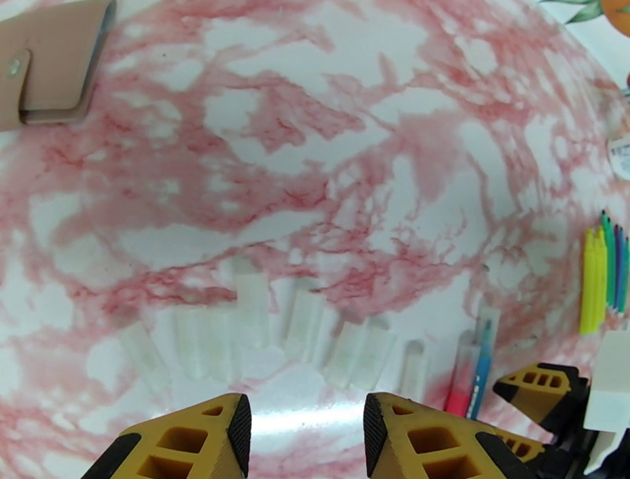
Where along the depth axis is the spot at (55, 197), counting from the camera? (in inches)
Depth: 5.2 in.
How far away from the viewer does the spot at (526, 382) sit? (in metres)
The camera is 0.192 m from the spot at (526, 382).
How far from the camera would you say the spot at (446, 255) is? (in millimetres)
Roughly 201 mm from the viewpoint.
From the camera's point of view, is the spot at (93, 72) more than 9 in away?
No
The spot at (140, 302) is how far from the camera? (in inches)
Depth: 5.8 in.
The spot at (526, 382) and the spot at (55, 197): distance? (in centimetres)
About 32.9 cm apart.
